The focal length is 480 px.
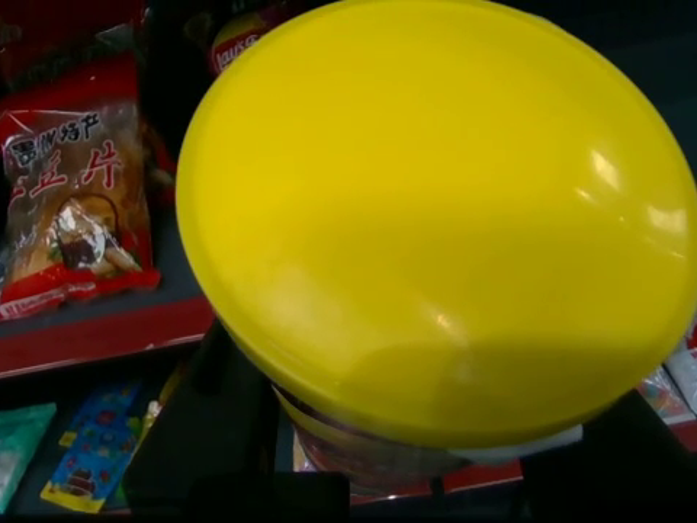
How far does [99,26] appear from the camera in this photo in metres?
0.521

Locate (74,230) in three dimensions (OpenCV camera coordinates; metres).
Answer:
(-0.243, -0.028, 0.423)

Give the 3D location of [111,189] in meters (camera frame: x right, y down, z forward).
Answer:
(-0.217, -0.066, 0.436)

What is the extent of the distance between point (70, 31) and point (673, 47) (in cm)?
66.9

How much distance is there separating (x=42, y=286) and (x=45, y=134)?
15.9cm

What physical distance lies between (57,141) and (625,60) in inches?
23.94

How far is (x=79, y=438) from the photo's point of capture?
78.0 centimetres

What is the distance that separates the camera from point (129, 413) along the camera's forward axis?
79.9 cm

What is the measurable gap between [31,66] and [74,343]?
32.6 centimetres

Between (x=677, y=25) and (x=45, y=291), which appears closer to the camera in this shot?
(x=45, y=291)

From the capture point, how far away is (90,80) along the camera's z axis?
0.489 metres

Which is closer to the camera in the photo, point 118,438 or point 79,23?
point 79,23

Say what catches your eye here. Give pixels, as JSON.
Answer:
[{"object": "yellow-lidded can", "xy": [437, 217]}]

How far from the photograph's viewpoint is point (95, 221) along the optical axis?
42.2 centimetres

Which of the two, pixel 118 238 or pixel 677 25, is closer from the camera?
pixel 118 238

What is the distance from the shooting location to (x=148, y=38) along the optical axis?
52.8 cm

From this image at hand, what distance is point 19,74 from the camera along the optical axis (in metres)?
0.527

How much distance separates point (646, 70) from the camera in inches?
19.95
